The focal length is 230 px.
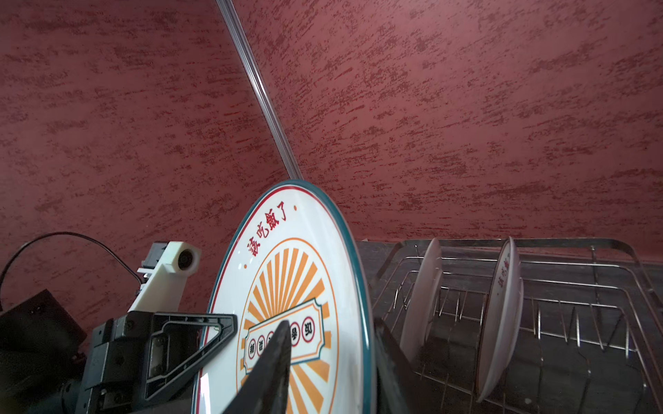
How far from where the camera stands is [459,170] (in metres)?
0.513

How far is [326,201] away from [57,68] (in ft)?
2.537

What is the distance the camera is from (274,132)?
2.847ft

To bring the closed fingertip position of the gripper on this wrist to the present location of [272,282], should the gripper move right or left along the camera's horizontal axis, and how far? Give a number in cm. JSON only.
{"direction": "left", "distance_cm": 4.1}

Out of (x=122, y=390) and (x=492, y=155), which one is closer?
(x=122, y=390)

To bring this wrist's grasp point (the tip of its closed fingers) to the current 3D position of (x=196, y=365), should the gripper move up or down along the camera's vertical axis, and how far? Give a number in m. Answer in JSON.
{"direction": "down", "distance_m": 0.077}

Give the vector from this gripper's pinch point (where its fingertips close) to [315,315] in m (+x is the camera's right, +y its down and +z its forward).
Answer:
(-0.006, 0.011, 0.039)

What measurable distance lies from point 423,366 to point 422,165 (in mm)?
392

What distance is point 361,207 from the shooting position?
77.2 cm

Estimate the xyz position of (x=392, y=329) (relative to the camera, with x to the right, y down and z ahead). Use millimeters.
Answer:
(122, 224, 434)

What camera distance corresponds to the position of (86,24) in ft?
1.818

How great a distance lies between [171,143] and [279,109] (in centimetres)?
35.4

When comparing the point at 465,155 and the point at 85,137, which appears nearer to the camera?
the point at 465,155

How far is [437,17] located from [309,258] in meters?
0.489

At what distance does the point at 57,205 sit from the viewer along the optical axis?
50.8 cm

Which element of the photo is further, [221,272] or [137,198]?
[137,198]

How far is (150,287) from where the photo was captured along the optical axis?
233 mm

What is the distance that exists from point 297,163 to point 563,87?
2.366ft

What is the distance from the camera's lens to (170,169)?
0.652 meters

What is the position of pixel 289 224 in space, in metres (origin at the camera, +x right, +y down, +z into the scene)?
(-0.028, 0.017, 0.176)

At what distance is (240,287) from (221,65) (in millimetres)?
787

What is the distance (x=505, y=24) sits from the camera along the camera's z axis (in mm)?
371

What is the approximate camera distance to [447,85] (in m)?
0.458

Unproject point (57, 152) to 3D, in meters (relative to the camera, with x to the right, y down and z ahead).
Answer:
(-0.596, -0.100, 0.513)

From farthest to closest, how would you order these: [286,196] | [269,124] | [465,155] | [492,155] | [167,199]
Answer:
[269,124] → [167,199] → [465,155] → [492,155] → [286,196]

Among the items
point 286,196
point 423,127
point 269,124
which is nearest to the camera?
point 286,196

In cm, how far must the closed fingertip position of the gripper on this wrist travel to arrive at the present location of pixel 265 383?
3.2
